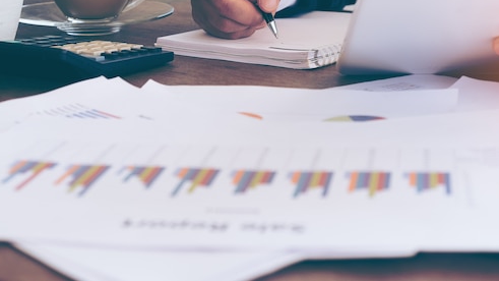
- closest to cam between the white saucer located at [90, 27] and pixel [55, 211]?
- pixel [55, 211]
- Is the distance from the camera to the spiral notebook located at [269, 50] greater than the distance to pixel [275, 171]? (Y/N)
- Y
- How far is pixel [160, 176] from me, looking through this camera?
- 60.2 centimeters
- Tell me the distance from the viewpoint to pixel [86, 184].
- 59.6 centimeters
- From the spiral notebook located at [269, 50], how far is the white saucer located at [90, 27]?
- 19.4 centimeters
